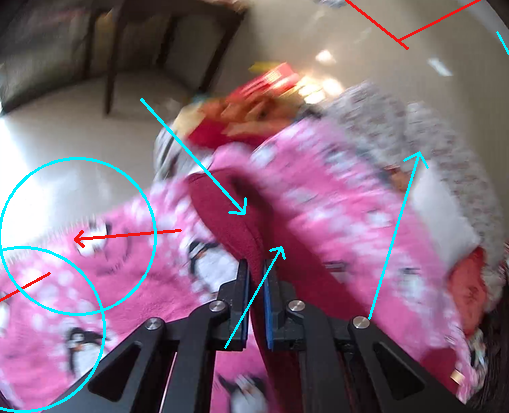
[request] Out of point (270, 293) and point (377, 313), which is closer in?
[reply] Point (270, 293)
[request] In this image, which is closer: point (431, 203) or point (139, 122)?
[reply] Point (431, 203)
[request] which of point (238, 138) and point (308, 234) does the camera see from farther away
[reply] Point (238, 138)
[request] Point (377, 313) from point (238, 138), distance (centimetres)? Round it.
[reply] Roughly 29 centimetres
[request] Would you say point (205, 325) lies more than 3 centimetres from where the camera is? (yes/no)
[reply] Yes
